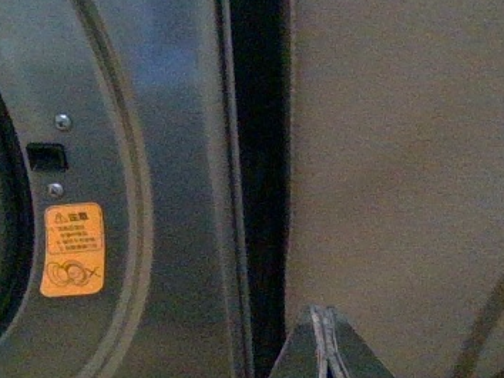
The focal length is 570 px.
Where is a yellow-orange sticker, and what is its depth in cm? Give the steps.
Position in the image: (76, 228)
Opposite edges: (46, 250), (104, 250)
Apparent span = 104 − 46 = 58 px
True span ≈ 3.2 cm
Distance from the camera = focal length × true span / apparent span = 570 × 3.2 / 58 = 31.4 cm
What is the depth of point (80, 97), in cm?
25.6
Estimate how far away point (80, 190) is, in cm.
28.2
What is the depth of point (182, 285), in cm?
30.6
